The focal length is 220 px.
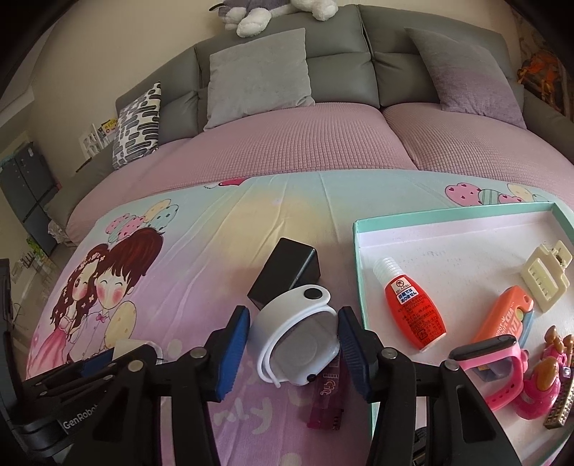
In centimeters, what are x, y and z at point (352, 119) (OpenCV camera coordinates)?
(14.7, -32.0, 44.3)

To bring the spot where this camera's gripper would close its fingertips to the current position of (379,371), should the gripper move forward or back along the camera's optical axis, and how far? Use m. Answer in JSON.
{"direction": "back", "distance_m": 0.059}

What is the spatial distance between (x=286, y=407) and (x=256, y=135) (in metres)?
0.513

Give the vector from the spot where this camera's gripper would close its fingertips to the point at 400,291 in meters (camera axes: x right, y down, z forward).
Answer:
(0.071, -0.011, 0.002)

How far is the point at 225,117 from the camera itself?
24.94 inches

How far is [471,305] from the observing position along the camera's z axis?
0.400 feet

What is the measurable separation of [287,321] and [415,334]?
0.266ft

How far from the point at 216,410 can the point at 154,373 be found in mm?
88

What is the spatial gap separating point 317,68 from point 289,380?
2.914ft

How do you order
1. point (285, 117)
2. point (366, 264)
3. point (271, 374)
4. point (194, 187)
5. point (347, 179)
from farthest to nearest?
point (285, 117), point (194, 187), point (347, 179), point (366, 264), point (271, 374)

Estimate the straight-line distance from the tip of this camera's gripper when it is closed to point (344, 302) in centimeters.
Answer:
4.9

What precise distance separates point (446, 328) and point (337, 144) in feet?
1.135

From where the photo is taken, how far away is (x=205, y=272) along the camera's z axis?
0.208m

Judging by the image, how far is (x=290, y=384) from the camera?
130mm

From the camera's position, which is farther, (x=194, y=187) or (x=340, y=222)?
(x=194, y=187)

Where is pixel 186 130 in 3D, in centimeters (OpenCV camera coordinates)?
(-49.8, -58.7, 85.2)

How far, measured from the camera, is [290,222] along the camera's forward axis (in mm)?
227

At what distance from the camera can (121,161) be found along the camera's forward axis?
82.0cm

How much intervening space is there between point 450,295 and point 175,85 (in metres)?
1.270

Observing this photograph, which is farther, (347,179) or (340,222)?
(347,179)

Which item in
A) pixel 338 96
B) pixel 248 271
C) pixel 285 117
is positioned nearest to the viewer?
pixel 248 271

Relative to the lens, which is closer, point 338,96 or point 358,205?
point 358,205

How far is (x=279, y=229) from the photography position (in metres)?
0.224

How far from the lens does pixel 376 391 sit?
63mm

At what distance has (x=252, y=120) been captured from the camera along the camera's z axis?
1.865 feet

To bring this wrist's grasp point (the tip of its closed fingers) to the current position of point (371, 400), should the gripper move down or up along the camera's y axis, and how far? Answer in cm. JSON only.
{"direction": "down", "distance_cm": 1.7}

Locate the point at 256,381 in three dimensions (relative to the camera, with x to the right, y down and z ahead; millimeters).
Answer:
(-24, 89, 135)
